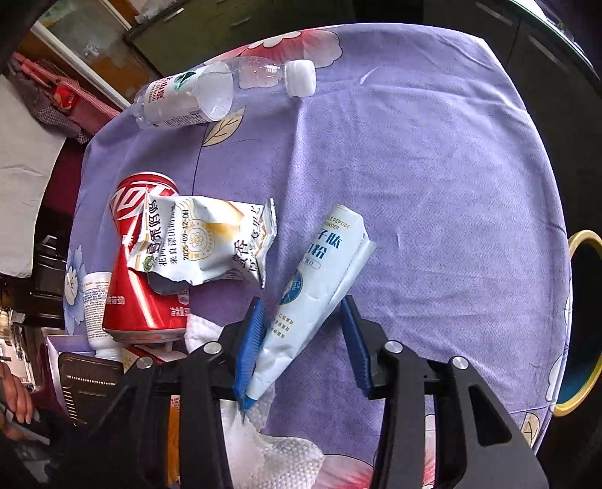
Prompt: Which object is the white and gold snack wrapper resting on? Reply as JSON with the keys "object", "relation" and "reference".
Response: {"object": "white and gold snack wrapper", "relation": "on", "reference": "red can"}

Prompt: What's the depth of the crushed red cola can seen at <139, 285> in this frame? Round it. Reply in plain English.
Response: The depth at the crushed red cola can seen at <139, 285> is 11 cm.

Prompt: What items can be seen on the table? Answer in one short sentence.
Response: There is a clear plastic bottle, a red can, a white and gold wrapper, a slim pale packet, a white container and some white tissue or cloth.

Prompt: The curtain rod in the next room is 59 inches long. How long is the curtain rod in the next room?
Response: 59 inches

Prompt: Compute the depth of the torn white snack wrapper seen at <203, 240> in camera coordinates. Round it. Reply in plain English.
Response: The torn white snack wrapper seen at <203, 240> appears at a camera distance of 12 cm.

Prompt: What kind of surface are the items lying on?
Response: A table with a purple flowered cloth

